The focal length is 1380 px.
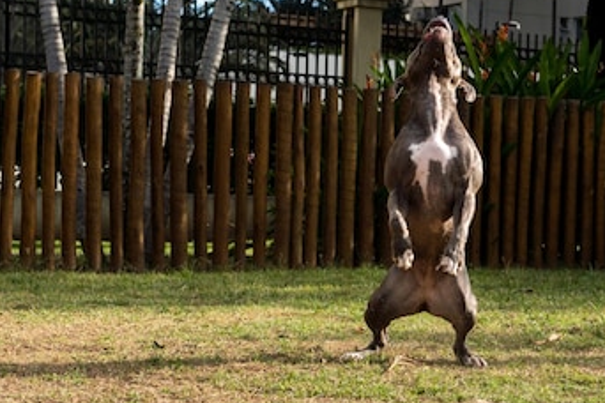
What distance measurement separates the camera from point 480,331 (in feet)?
25.3

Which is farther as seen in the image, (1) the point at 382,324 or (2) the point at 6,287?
(2) the point at 6,287

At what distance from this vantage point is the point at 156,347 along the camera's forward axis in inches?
275

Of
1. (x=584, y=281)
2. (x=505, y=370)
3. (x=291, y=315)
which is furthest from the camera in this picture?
(x=584, y=281)

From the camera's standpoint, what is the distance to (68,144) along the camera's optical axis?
11184 millimetres

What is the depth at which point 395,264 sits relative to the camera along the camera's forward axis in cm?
641

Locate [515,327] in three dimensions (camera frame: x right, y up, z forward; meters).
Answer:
(1.22, -0.73, 7.88)

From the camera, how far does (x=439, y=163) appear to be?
6.40 meters

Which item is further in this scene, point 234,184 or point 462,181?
point 234,184

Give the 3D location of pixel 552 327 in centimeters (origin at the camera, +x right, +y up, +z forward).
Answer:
(144, -73, 787)

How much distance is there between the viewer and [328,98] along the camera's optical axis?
12.0 metres

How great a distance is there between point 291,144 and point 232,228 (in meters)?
0.88

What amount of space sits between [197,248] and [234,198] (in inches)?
21.2

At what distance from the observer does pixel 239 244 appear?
11.7 m

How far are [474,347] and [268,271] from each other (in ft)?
14.9

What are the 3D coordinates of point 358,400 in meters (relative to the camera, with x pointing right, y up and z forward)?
(0.22, -0.78, 5.40)

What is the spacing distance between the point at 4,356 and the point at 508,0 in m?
48.8

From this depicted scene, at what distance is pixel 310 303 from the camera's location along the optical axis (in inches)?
359

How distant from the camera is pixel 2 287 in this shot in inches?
385

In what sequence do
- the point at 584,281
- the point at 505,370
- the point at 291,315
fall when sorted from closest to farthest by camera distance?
the point at 505,370 < the point at 291,315 < the point at 584,281

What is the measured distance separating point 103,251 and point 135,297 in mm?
2268

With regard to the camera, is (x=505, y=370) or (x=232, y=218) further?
(x=232, y=218)

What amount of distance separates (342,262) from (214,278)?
1578 millimetres
